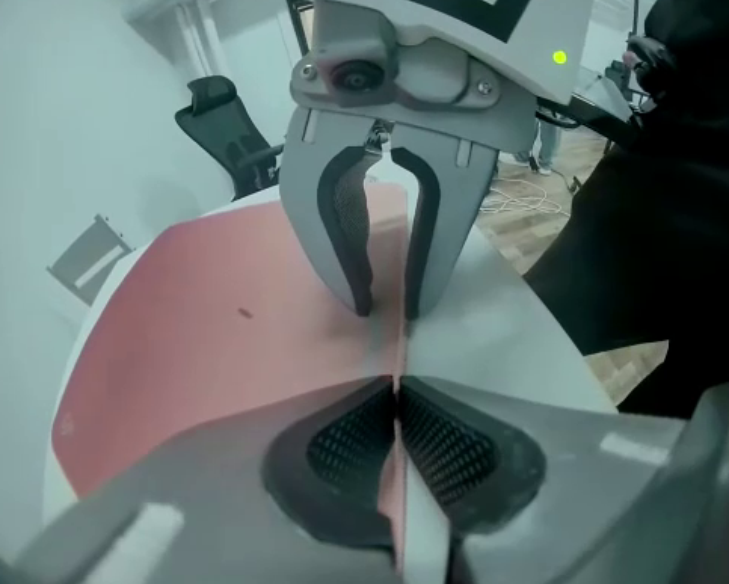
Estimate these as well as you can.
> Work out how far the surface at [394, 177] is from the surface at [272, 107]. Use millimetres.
2216 millimetres.
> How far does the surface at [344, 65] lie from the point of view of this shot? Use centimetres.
5.7 centimetres.
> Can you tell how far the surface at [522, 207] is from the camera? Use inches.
46.0 inches.
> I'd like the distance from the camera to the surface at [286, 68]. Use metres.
1.402 metres.
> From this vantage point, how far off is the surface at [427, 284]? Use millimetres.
123 millimetres.
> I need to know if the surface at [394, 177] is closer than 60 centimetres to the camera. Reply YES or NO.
YES.
